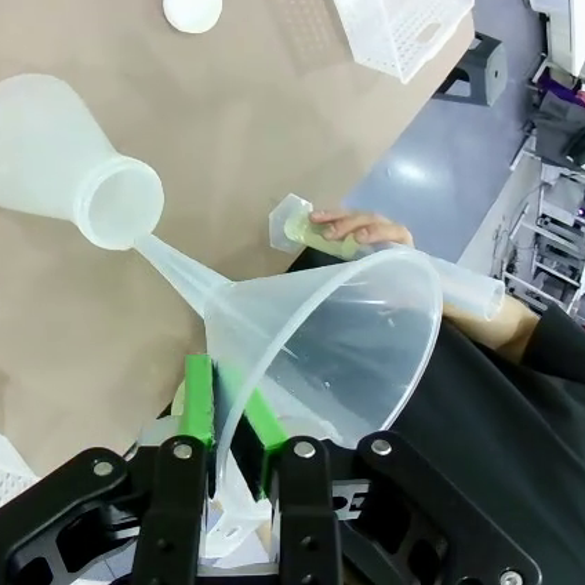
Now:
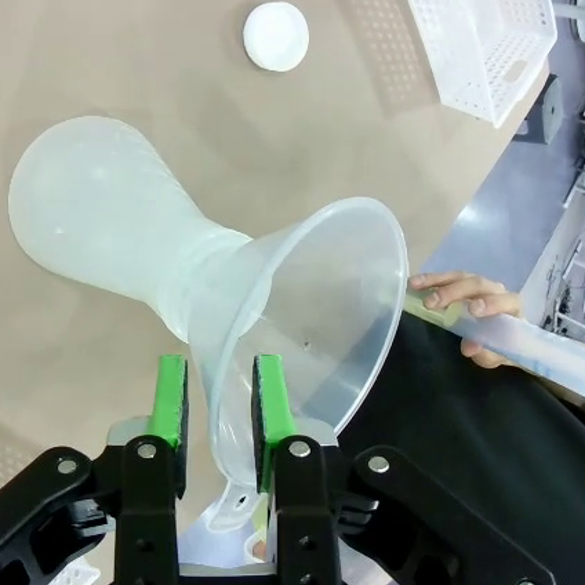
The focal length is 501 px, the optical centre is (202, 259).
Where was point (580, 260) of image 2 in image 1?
[527, 221]
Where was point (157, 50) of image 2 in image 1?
[87, 18]
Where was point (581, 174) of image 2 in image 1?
[529, 138]
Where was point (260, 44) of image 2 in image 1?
[177, 11]
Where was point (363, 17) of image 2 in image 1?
out of view
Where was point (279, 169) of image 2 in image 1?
[196, 118]
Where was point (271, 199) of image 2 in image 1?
[189, 144]
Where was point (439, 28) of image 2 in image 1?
out of view
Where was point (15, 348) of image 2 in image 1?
out of view
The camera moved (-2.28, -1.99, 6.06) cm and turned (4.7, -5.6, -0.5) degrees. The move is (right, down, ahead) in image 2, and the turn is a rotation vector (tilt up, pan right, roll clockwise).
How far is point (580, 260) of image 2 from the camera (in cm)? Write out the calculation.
Same point in image 1: (527, 221)
Lens distortion: too large to triangulate
Depth by eye ≈ 430.3 cm
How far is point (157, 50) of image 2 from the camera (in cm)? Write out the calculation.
Same point in image 1: (87, 18)
Lens distortion: too large to triangulate
Depth by eye ≈ 31.2 cm
